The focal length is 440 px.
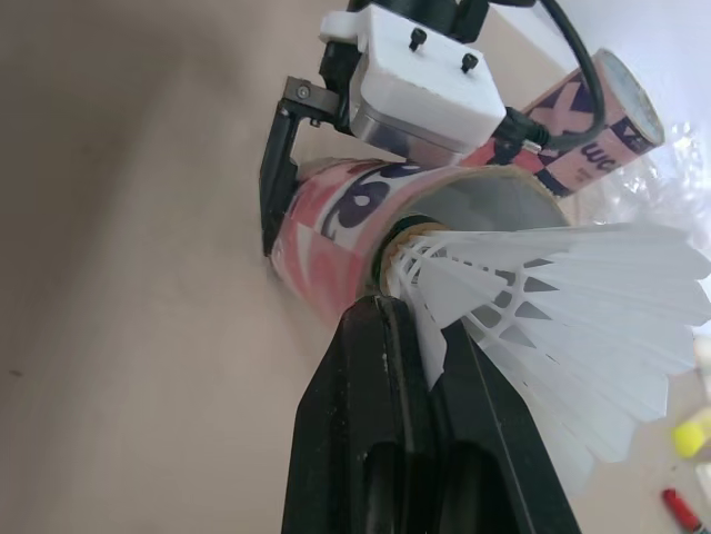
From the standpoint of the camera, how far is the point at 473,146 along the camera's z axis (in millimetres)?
133

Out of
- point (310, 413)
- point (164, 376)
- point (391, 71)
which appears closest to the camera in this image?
point (310, 413)

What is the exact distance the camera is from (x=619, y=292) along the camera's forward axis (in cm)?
9.2

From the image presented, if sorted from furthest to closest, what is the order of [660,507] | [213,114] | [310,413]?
[660,507] → [213,114] → [310,413]

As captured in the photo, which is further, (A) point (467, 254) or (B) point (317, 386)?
(A) point (467, 254)

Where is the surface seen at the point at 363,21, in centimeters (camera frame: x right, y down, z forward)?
(0.3, -8.5, 14.9)

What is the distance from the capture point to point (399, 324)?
0.237ft

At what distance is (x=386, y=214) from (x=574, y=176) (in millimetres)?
206

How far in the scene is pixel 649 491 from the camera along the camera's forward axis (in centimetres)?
36.6

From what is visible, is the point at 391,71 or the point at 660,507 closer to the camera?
the point at 391,71

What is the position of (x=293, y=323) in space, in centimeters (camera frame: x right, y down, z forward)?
(-3.3, 2.8, 23.0)

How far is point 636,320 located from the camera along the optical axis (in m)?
0.094

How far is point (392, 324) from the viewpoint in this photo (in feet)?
0.236

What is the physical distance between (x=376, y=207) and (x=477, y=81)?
0.175ft

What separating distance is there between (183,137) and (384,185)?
0.509 ft

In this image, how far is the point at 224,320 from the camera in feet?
0.689

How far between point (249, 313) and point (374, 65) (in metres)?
0.138

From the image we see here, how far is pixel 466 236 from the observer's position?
0.098 metres

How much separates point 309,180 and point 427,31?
0.068 meters

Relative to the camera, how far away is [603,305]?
9.3 cm

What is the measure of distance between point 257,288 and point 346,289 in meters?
0.115

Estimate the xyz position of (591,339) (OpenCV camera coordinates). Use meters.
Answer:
(0.052, 0.015, 0.095)
